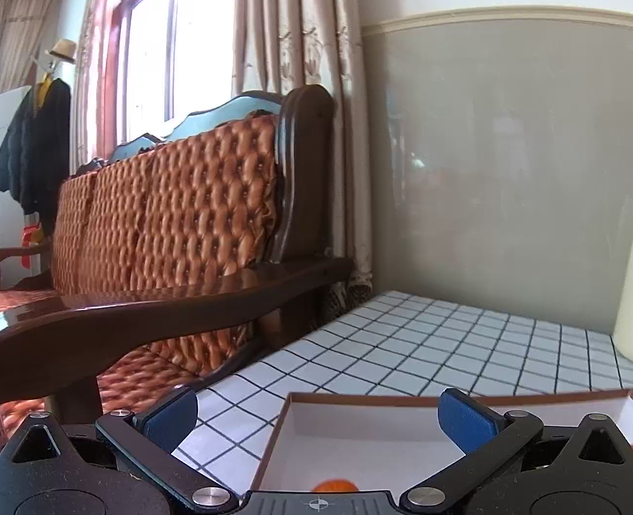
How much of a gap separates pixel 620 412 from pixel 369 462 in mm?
253

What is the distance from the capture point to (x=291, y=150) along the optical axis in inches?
24.89

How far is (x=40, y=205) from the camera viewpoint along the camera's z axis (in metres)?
1.663

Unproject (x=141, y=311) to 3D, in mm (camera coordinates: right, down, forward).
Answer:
(-188, 54, 360)

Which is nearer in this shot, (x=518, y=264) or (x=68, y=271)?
(x=518, y=264)

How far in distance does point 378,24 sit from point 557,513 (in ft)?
2.715

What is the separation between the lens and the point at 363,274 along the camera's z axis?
0.743 metres

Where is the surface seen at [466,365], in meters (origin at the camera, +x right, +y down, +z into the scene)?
(0.185, 0.128, 0.410)

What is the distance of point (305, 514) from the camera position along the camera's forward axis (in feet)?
0.167

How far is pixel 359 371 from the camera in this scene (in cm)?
40.7

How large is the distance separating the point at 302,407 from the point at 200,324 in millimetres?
205

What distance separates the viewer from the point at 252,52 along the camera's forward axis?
2.496ft

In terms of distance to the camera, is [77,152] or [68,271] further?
[77,152]

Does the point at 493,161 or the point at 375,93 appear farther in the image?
the point at 375,93

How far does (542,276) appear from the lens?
558mm

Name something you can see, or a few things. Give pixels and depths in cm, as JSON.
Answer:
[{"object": "tray", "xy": [368, 434], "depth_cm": 27.6}]

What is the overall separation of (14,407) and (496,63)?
41.25 inches

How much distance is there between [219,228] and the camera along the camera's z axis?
0.701m
